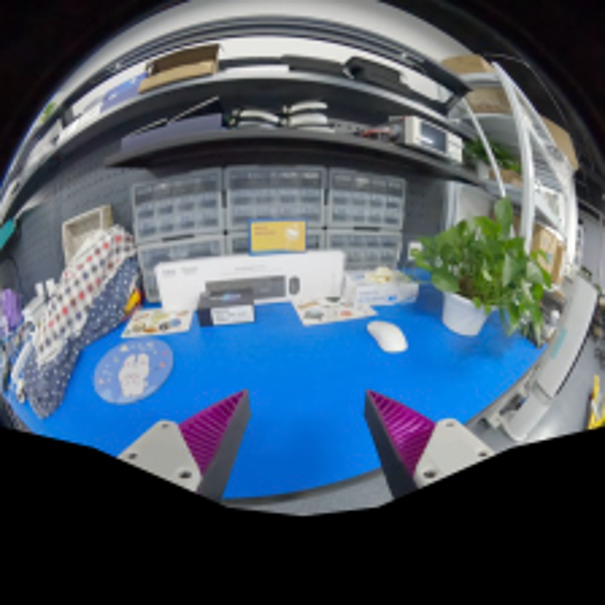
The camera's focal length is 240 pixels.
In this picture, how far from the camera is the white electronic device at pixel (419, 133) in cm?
43
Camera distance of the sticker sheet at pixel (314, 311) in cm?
62
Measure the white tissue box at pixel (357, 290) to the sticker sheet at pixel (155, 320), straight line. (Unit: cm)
57
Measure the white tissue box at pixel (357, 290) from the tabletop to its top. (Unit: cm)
7
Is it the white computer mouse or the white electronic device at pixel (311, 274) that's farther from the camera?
white electronic device
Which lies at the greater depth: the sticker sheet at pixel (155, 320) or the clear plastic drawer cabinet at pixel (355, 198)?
clear plastic drawer cabinet
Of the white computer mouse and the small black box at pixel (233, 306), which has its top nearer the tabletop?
white computer mouse
